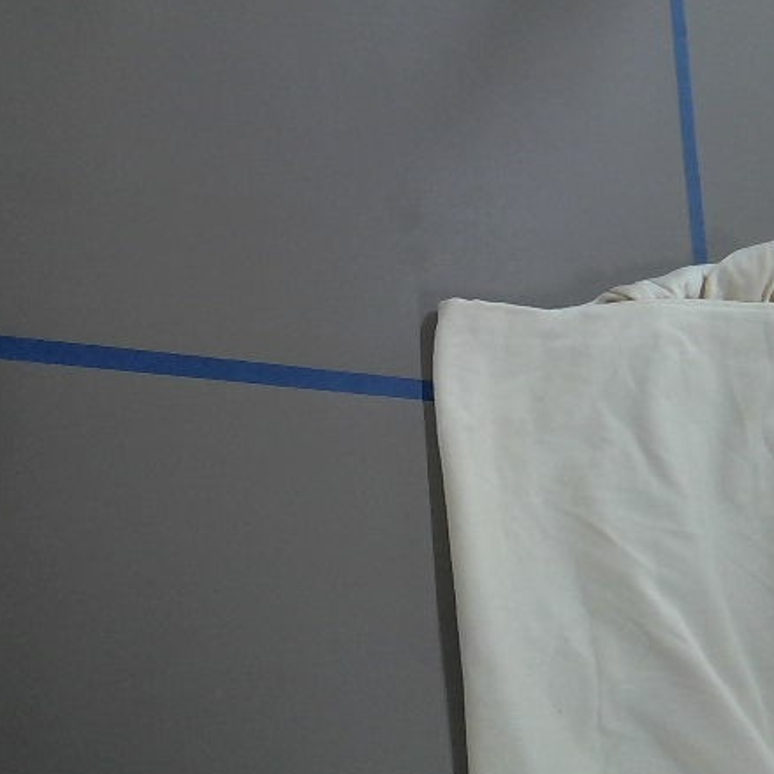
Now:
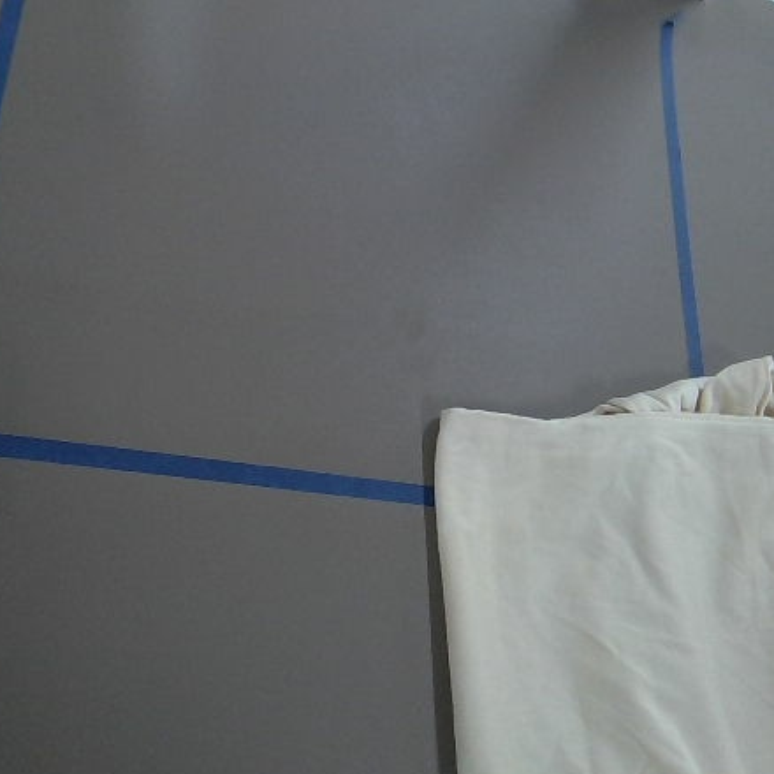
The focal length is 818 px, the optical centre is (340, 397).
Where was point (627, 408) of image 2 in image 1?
[630, 296]
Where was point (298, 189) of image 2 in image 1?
[282, 69]
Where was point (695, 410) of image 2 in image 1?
[700, 297]
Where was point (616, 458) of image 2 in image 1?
[618, 347]
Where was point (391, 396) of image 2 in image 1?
[386, 288]
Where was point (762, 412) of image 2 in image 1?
[768, 298]
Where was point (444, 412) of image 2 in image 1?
[442, 303]
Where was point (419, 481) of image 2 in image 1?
[417, 375]
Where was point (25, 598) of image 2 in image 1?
[16, 501]
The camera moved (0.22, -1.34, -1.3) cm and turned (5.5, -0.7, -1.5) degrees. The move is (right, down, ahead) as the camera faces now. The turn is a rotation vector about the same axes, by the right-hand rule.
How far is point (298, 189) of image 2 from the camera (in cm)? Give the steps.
Match in image 1: (282, 69)
Lens distortion: small
Corrected for the turn = (282, 69) rotated by (-5.5, 0.7, 1.5) degrees = (301, 156)
Shift in y = 156 - 189 = -33 px
Pixels from centre = 156 - 397 = -241 px
Depth = (focal length * move down - pixels from centre * move ahead) / shift = (818 * (-1.34) - (-241) * (-1.3)) / (-33) = (-1096.12 - 313.3) / (-33) = -1409.42 / (-33) = 42.7 cm
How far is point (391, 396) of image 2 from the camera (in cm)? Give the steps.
Match in image 1: (386, 288)
Lens distortion: small
Corrected for the turn = (386, 288) rotated by (-5.5, 0.7, 1.5) degrees = (397, 368)
Shift in y = 368 - 396 = -28 px
Pixels from centre = 368 - 397 = -29 px
Depth = (focal length * move down - pixels from centre * move ahead) / shift = (818 * (-1.34) - (-29) * (-1.3)) / (-28) = (-1096.12 - 37.7) / (-28) = -1133.82 / (-28) = 40.5 cm
